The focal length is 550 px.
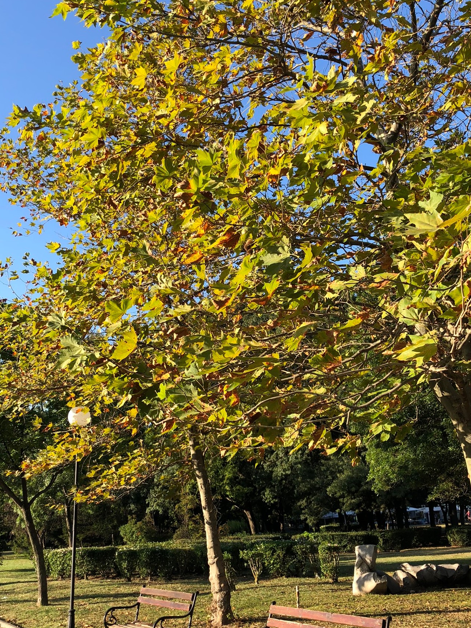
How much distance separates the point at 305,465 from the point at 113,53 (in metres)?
29.6

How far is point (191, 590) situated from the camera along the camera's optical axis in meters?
15.1

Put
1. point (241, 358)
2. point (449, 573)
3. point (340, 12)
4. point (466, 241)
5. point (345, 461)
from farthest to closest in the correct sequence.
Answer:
1. point (345, 461)
2. point (449, 573)
3. point (340, 12)
4. point (241, 358)
5. point (466, 241)

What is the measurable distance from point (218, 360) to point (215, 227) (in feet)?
4.90

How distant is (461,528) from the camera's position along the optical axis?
2551cm

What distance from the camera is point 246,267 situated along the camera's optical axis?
3142 millimetres

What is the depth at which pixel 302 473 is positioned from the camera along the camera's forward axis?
32.1 meters

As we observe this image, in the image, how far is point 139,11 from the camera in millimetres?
5221

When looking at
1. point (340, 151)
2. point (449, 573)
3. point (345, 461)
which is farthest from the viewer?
point (345, 461)

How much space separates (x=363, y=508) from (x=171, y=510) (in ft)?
50.2

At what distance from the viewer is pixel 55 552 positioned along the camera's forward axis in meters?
21.9

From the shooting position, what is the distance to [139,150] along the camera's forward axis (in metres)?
4.95

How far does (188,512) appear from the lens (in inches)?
1062

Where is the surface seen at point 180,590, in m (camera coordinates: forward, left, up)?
(15.15, 1.54, -7.69)

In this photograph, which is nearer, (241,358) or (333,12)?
(241,358)

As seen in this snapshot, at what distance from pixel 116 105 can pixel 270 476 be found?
30.5m

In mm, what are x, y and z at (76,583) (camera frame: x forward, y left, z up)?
(20192, 5908, -9973)

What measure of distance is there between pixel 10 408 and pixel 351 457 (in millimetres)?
8277

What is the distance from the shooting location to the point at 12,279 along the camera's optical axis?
33.0 ft

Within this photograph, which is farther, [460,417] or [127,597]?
[127,597]

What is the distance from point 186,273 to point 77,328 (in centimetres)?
171

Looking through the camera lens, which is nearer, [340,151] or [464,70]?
[340,151]

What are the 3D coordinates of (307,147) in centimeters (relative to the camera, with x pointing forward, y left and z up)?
(380, -49, 114)
